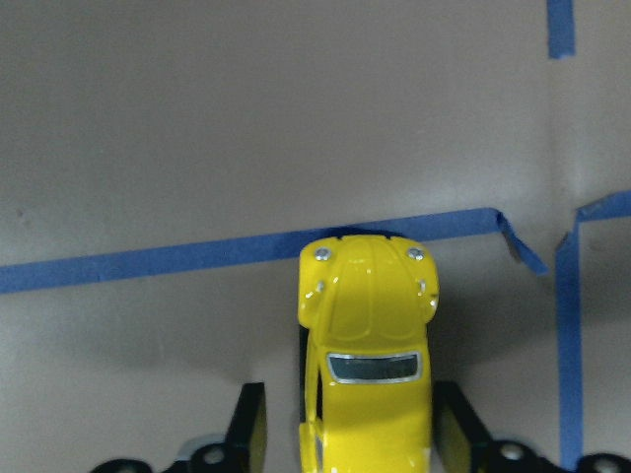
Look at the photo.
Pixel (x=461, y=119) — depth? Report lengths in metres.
0.171 m.
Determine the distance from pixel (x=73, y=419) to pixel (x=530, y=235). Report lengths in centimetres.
Close to 19.4 cm.
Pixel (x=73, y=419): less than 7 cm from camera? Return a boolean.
False
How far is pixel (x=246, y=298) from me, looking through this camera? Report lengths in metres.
About 0.176 m.
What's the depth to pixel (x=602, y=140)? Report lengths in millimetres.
About 175 mm from the camera.
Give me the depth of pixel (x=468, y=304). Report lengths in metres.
Close to 0.182 m.
